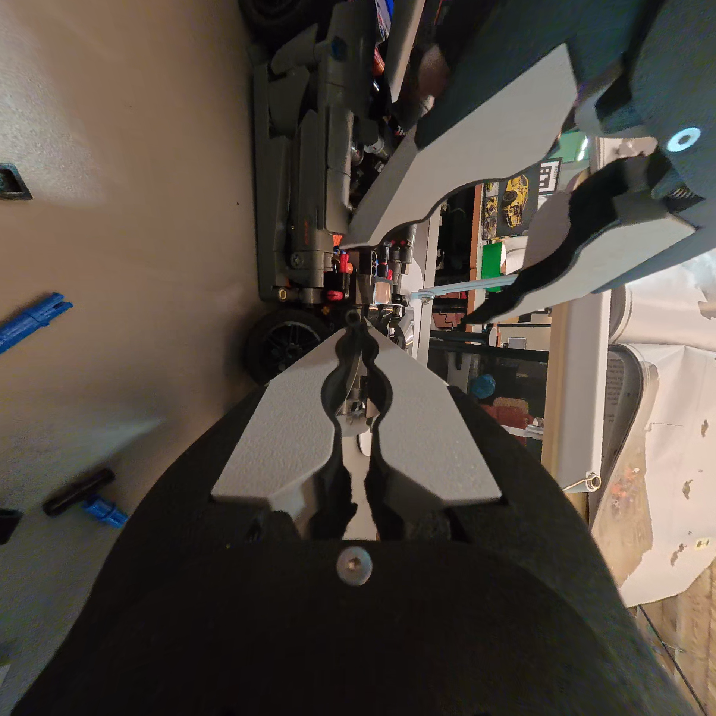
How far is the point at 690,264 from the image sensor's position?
26.2cm

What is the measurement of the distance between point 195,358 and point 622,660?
0.139 metres

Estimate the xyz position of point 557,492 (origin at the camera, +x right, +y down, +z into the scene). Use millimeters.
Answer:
(43, 29, 65)

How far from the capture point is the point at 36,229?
80 mm

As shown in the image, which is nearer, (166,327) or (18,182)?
(18,182)

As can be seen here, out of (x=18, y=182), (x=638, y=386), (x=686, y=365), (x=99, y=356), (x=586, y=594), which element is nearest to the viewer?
(x=586, y=594)

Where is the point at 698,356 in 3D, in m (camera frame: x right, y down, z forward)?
(0.290, -0.001, 0.256)

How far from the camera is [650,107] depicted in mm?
75

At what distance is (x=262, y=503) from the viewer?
6.3cm

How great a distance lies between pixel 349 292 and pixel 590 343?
0.626ft

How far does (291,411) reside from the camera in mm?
84

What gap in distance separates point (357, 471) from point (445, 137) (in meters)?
0.255

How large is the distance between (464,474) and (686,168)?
0.108m

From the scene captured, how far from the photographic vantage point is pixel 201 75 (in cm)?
11.8

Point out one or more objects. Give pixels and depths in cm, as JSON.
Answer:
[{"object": "black spoked wheel", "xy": [280, 350], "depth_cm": 14.1}]

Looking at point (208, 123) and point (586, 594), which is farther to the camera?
point (208, 123)

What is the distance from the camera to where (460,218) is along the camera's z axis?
1691 millimetres

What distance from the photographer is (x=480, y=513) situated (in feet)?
0.201
